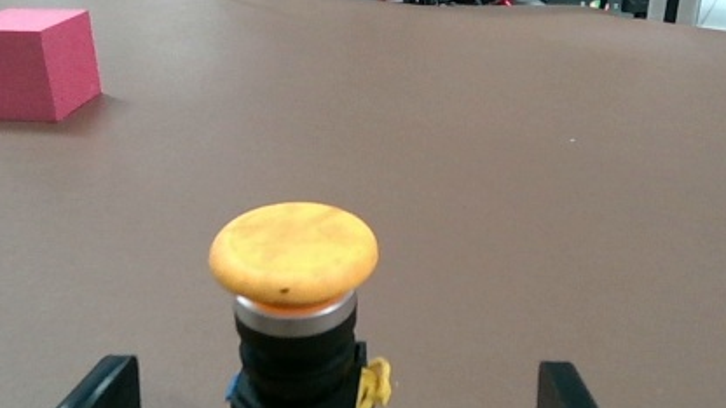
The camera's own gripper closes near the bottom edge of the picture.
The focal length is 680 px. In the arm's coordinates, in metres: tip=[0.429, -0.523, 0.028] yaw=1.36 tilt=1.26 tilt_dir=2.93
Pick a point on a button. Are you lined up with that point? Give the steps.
Button: pixel (294, 363)
Where the gripper would land if it went straight down: (339, 399)
Gap right in the image ~ -0.010 m
Gap up in the image ~ -0.008 m (as if seen from straight overhead; perspective puts the point's pixel above the landing spot)
Image right, in the arm's axes = (cos(yaw), sin(yaw)) = (cos(1.36), sin(1.36)) = (0.209, 0.978)
Image up, in the arm's axes = (-sin(yaw), cos(yaw)) = (-0.978, 0.209)
Move = gap right * image right + gap up * image up = -0.010 * (0.209, 0.978) + (-0.008) * (-0.978, 0.209) = (0.006, -0.011) m
Target = tip + move = (0.429, -0.523) + (0.006, -0.011) = (0.435, -0.534) m
Distance to move = sqrt(0.006**2 + (-0.011)**2) = 0.013 m
Lined up (within 0.02 m)? 0.013 < 0.02, so yes
